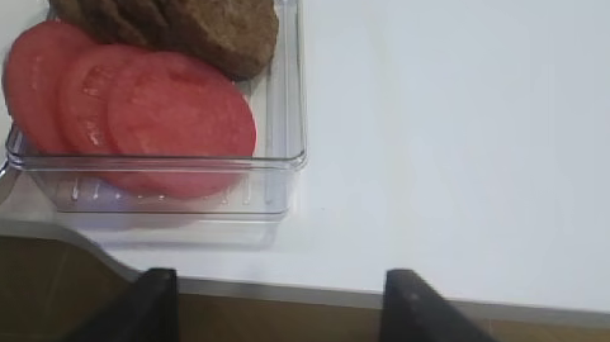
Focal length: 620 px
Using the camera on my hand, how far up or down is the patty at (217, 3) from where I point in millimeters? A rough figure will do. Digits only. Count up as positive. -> +36
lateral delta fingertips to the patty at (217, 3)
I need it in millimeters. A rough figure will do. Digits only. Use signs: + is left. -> +35
